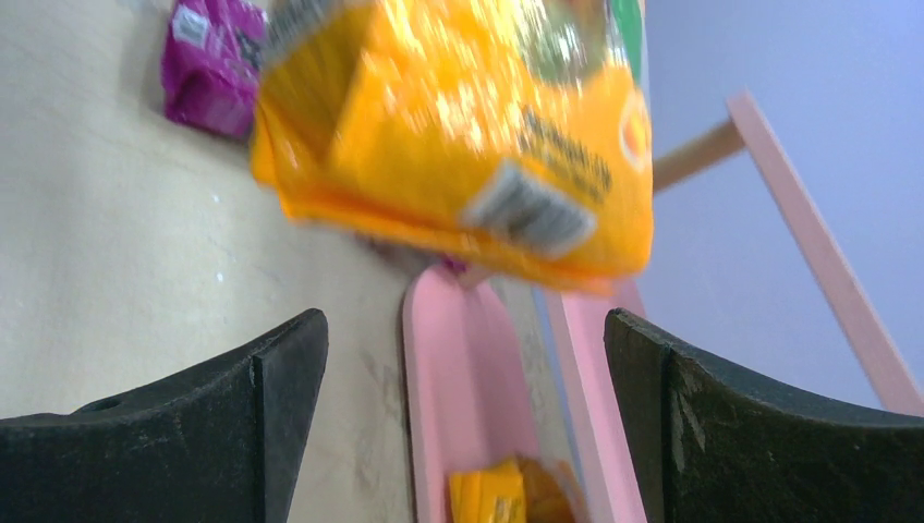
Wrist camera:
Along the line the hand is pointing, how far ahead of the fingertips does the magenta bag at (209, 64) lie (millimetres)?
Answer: 272
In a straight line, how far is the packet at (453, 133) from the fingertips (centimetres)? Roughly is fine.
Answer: 6
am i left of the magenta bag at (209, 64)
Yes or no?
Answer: No.
